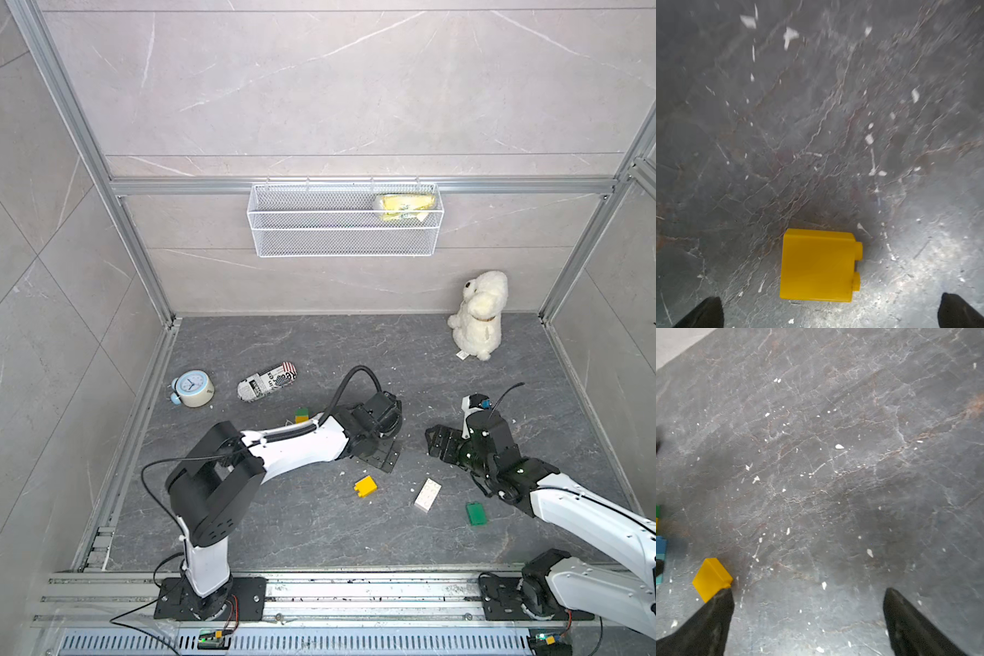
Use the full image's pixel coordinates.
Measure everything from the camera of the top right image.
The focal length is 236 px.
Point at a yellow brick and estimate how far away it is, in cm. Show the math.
Pixel: (819, 266)
Opposite edges: (781, 263), (856, 268)
Span in pixels = sqrt((856 - 781)^2 + (268 - 263)^2) = 75 px
True span ≈ 3.8 cm
Depth = focal length * true span / span in pixels = 236 * 3.8 / 75 = 12.0 cm
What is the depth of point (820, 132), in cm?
13.7
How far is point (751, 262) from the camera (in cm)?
13.7
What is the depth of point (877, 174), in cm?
13.9
